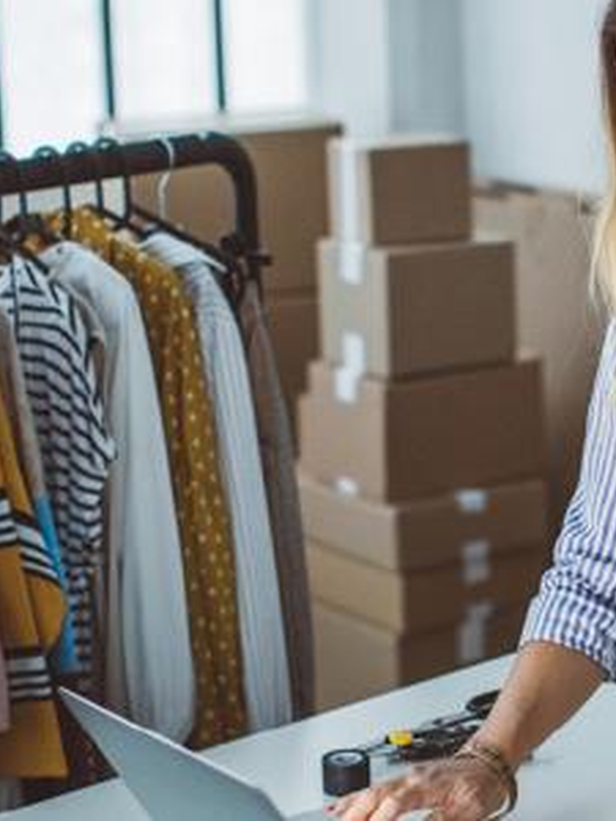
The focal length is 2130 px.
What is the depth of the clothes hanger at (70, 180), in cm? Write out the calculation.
Opposite edges: (63, 147), (72, 236)
Real size ≈ 9.8 cm
Apparent size = sqrt((72 - 63)^2 + (236 - 147)^2) = 89 px
Distance from the camera = focal length * real size / apparent size = 2130 * 9.8 / 89 = 234.5 cm
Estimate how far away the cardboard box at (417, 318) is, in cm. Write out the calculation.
Opposite edges: (318, 310), (516, 310)
Real size ≈ 34.2 cm
Apparent size = 516 - 318 = 198 px
Distance from the camera = focal length * real size / apparent size = 2130 * 34.2 / 198 = 367.9 cm
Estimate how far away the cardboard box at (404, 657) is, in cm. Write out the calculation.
Opposite edges: (313, 642), (517, 643)
Real size ≈ 36.5 cm
Apparent size = sqrt((517 - 313)^2 + (643 - 642)^2) = 204 px
Distance from the camera = focal length * real size / apparent size = 2130 * 36.5 / 204 = 381.1 cm
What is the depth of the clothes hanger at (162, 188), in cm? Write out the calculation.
Opposite edges: (208, 132), (208, 250)
Real size ≈ 14.0 cm
Apparent size = 250 - 132 = 118 px
Distance from the camera = focal length * real size / apparent size = 2130 * 14.0 / 118 = 252.7 cm
